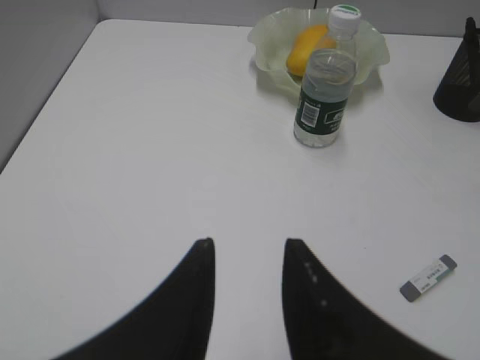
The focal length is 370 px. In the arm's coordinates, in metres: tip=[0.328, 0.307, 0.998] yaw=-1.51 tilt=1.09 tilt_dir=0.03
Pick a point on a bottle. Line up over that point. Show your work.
Bottle: pixel (324, 98)
Spot straight below the gripper: below the picture
Offset right in the picture: about 0.102 m
Offset up in the picture: about 0.288 m
Picture right, in the arm's axes = (cos(yaw), sin(yaw)) = (cos(-1.51), sin(-1.51)) = (0.061, -0.998)
Picture up, in the arm's axes = (-sin(yaw), cos(yaw)) = (0.998, 0.061)
Move = offset right * picture right + offset up * picture up = 0.102 * (0.061, -0.998) + 0.288 * (0.998, 0.061) = (0.294, -0.084) m
Goal = tip + move = (0.328, 0.307) + (0.294, -0.084) = (0.622, 0.223) m
Length of the move = sqrt(0.294^2 + (-0.084)^2) = 0.306 m
Lined up before moving (within 0.02 m)? 0.306 >= 0.02, so no
